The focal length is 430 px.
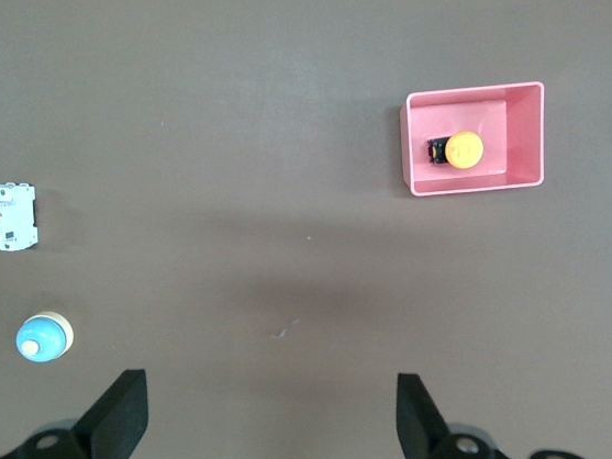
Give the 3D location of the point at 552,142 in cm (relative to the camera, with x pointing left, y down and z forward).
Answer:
(-30.2, -10.7, 51.8)

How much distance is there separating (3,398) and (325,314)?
461mm

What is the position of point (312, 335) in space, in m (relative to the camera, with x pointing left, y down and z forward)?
(-0.009, 0.140, 0.562)

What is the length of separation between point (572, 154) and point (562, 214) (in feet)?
0.25

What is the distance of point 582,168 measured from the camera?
1.717ft

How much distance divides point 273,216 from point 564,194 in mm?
365

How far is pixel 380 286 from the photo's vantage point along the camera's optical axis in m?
0.55

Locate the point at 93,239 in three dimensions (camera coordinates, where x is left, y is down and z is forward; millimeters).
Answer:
(271, 13, 540)

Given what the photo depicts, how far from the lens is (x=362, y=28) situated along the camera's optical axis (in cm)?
49.7

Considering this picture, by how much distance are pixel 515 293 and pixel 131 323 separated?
1.660ft

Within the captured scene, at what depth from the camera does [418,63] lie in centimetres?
50.3

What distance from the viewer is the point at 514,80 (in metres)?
0.51

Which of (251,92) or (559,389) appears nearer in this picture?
(251,92)

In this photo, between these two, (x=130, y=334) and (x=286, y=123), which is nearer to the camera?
(x=286, y=123)

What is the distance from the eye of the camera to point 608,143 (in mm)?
518

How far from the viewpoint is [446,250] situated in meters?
0.54

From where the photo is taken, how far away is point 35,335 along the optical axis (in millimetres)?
524

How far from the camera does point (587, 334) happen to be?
0.56 m

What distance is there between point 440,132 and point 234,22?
277 mm

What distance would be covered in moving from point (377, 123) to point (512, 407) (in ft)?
1.40
